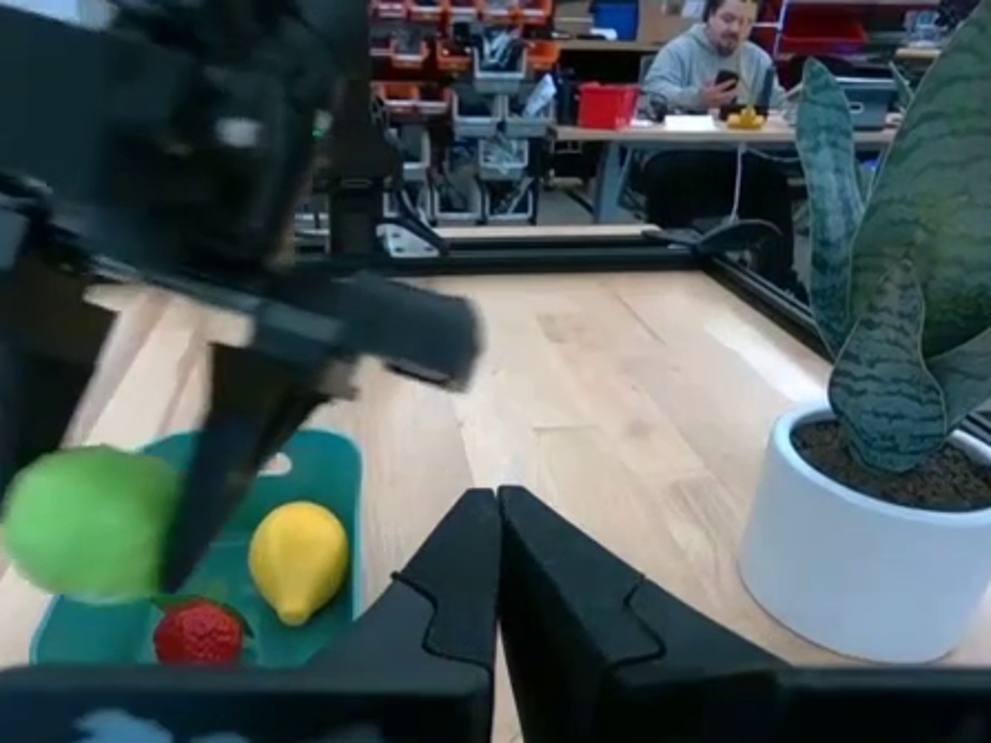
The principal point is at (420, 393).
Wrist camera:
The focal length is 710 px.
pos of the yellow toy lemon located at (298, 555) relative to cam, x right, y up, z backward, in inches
(-2.1, -2.7, -11.8)
